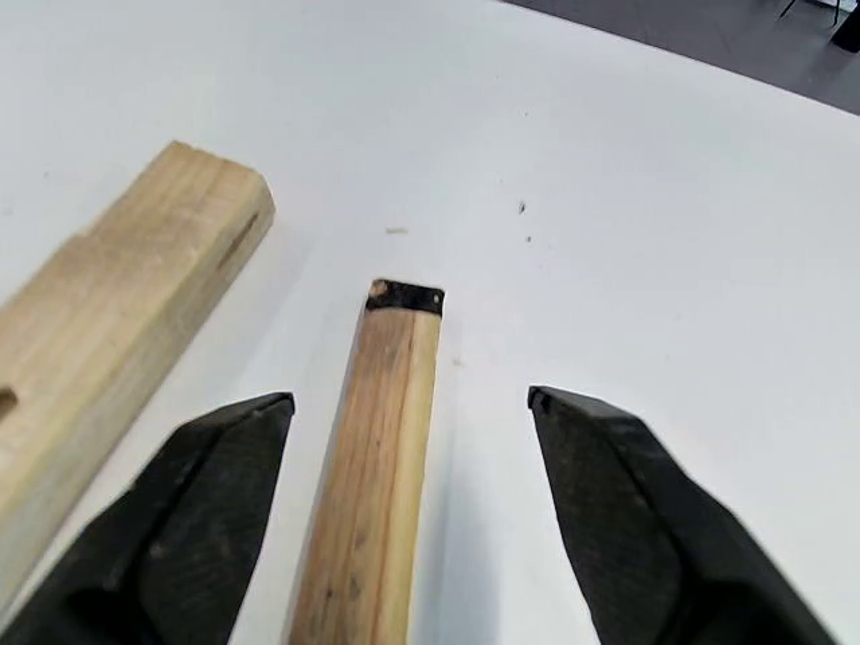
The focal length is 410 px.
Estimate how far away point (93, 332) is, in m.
0.111
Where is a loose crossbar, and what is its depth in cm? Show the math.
Location: (371, 511)
Endpoints: (326, 460), (424, 471)
Span in the image = √((424 − 326)² + (471 − 460)²) = 99 px
Real span ≈ 2.7 cm
Distance = focal length × real span / span in the image = 410 × 2.7 / 99 = 11.2 cm
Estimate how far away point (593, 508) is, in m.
0.071
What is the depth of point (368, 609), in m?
0.095
